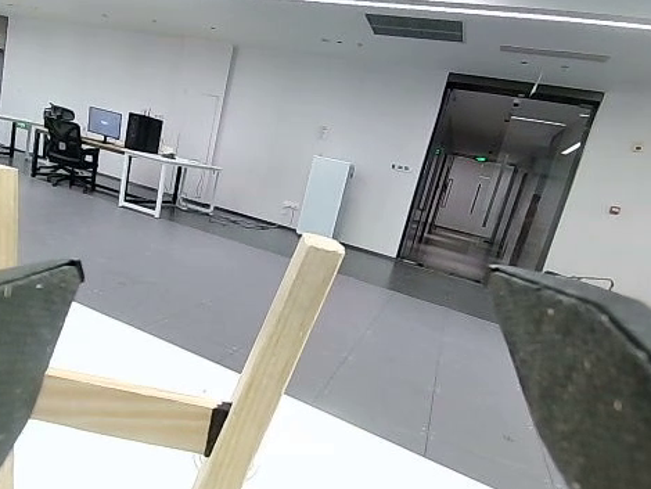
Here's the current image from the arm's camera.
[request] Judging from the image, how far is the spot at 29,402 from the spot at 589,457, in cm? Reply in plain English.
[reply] As the crow flies, the spot at 29,402 to the spot at 589,457 is 9.5 centimetres.
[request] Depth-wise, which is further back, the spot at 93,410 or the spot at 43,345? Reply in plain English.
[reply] Seen from the camera, of the spot at 93,410 and the spot at 43,345 the further one is the spot at 93,410.
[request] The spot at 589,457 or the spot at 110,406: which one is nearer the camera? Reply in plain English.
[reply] In this photo, of the spot at 589,457 and the spot at 110,406, the one closer to the camera is the spot at 589,457.
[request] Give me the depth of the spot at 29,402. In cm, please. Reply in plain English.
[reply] The estimated depth of the spot at 29,402 from the camera is 7.2 centimetres.
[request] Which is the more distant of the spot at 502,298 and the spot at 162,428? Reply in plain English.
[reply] Between the spot at 162,428 and the spot at 502,298, the one that lies farther from the camera is the spot at 162,428.
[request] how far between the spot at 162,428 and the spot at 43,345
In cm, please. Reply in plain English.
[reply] The distance separating the spot at 162,428 and the spot at 43,345 is roughly 14.5 centimetres.
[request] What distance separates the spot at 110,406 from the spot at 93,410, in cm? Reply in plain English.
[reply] The distance of the spot at 110,406 from the spot at 93,410 is about 0.8 centimetres.
